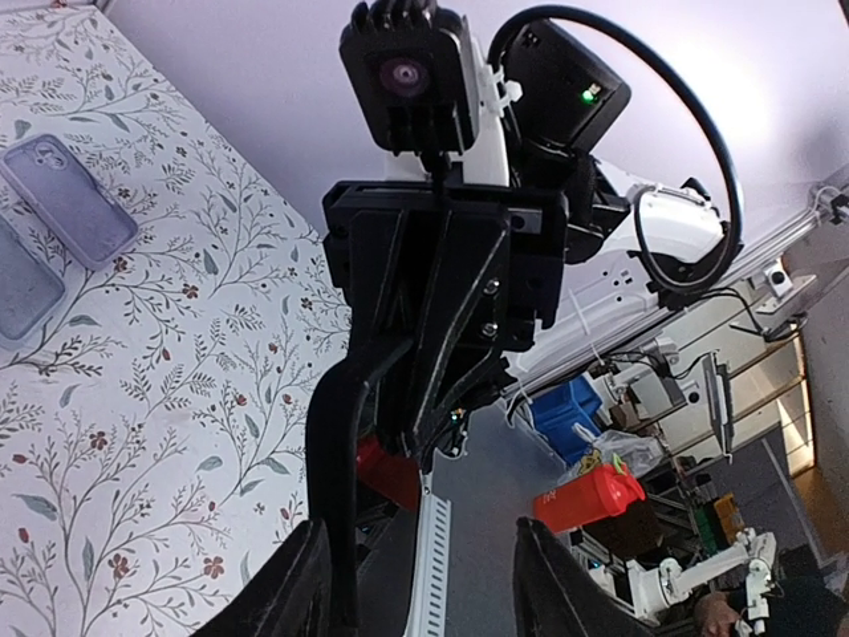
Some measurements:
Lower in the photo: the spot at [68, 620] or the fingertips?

the spot at [68, 620]

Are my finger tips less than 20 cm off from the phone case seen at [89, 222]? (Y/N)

N

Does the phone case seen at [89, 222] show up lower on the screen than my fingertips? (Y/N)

N

